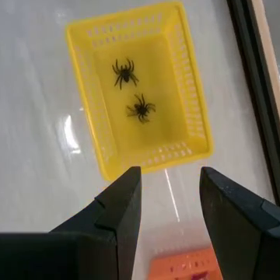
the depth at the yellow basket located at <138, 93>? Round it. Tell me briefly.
The yellow basket located at <138, 93> appears at a camera distance of 29 cm.
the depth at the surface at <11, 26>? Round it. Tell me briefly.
The surface at <11, 26> appears at a camera distance of 28 cm.
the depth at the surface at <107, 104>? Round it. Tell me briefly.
The surface at <107, 104> appears at a camera distance of 29 cm.
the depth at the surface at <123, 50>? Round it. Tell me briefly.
The surface at <123, 50> appears at a camera distance of 28 cm.
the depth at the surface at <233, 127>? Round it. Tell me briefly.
The surface at <233, 127> appears at a camera distance of 30 cm.
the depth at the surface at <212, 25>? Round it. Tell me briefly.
The surface at <212, 25> appears at a camera distance of 29 cm.
